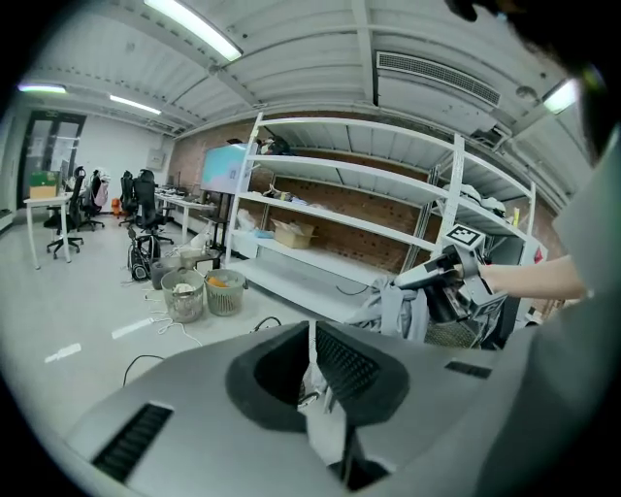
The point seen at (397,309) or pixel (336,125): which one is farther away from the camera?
Pixel (336,125).
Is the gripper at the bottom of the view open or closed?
I can't tell for certain, because the jaws are seen close up and their tips aren't clear.
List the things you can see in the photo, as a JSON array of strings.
["gripper jaws", "white metal shelves", "cardboard box", "desks", "office chairs", "screen", "baskets", "grey cloth", "person's arm", "handheld device with a black-and-white marker", "ceiling lights", "ceiling vent", "brick wall", "cables"]
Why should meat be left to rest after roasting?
Resting lets the juices settle back through the meat, so less runs out when it is cut.
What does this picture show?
A wide-angle view from a gripper shows a bright workroom with white metal shelves, desks, office chairs and baskets, while a person's arm reaches in from the right with another device.
